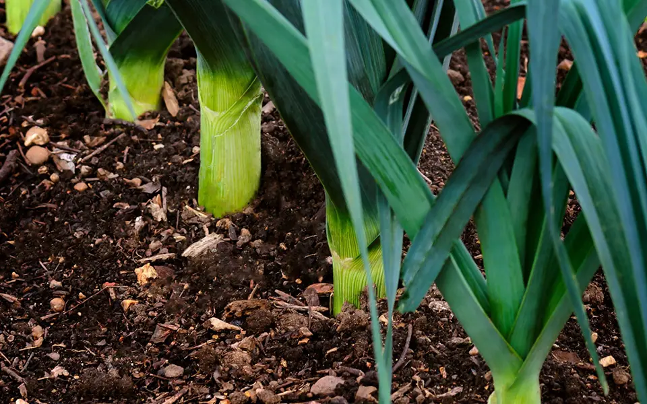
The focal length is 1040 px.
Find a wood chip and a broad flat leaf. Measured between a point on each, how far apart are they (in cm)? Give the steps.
Wood chip: pixel (203, 245), depth ≈ 82.0 cm
Broad flat leaf: pixel (457, 207), depth ≈ 56.0 cm
Difference in the image plane ≈ 17.0 cm
Depth difference = 82.0 − 56.0 = 26.0 cm
Distance = √(difference in the image plane² + depth difference²) = √(17.0² + 26.0²) = 31.1 cm
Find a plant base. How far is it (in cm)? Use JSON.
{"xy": [356, 277], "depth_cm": 71.5}
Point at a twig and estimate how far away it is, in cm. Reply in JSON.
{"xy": [75, 306], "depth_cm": 78.1}
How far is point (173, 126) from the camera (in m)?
0.941
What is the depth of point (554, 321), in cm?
56.2
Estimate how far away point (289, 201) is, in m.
0.851
